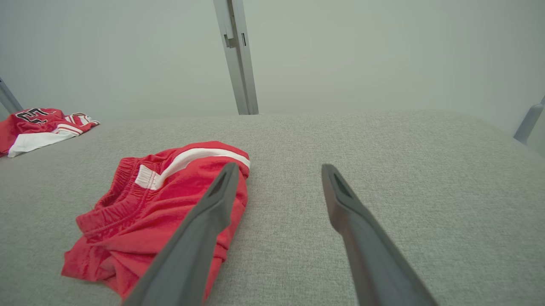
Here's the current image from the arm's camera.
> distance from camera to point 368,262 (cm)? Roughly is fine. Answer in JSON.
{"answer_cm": 6}
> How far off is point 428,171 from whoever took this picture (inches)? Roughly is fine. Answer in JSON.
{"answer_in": 10}
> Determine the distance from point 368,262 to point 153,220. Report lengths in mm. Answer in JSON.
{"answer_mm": 168}
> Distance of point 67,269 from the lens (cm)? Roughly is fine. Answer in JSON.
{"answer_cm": 17}
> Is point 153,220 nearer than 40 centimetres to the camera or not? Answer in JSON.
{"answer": true}
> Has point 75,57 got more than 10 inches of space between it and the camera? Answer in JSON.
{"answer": true}
